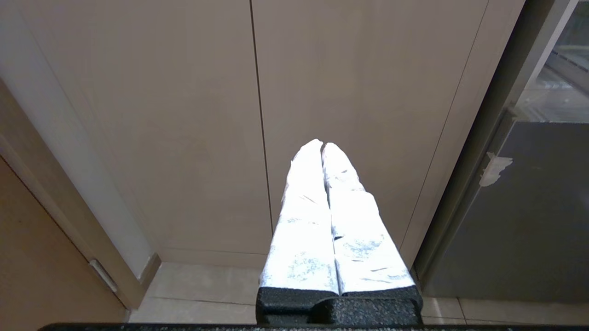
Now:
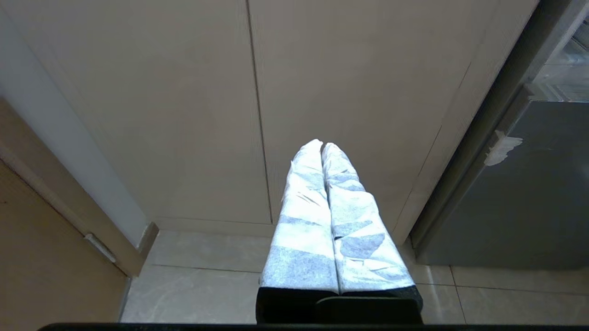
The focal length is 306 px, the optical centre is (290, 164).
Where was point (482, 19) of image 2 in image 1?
[463, 50]
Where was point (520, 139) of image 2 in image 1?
[510, 159]
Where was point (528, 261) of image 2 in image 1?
[538, 292]
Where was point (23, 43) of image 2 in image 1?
[54, 77]
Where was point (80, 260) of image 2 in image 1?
[82, 287]
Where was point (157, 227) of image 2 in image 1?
[159, 258]
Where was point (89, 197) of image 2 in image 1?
[96, 222]
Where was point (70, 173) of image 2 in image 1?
[81, 197]
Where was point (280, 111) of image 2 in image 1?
[283, 137]
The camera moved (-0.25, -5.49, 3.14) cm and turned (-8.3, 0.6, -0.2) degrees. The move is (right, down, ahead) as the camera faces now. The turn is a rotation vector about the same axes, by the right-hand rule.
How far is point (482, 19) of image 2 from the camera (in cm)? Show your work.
In image 1: (463, 50)
Lens distortion: small
With the camera's turn undone = (463, 50) rotated by (8.3, -0.6, 0.2) degrees = (471, -2)
Shift in y = -2 - 19 = -21 px
Pixels from centre = -2 - 164 = -166 px
Depth = (focal length · move down - pixels from centre · move ahead) / shift = (306 · (-5.49) - (-166) · 3.14) / (-21) = (-1679.94 - (-521.24)) / (-21) = -1158.7 / (-21) = 55.2 cm
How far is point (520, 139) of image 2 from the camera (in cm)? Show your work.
In image 1: (510, 159)
Lens distortion: small
With the camera's turn undone = (510, 159) rotated by (8.3, -0.6, 0.2) degrees = (508, 115)
Shift in y = 115 - 139 = -24 px
Pixels from centre = 115 - 164 = -49 px
Depth = (focal length · move down - pixels from centre · move ahead) / shift = (306 · (-5.49) - (-49) · 3.14) / (-24) = (-1679.94 - (-153.86)) / (-24) = -1526.08 / (-24) = 63.6 cm
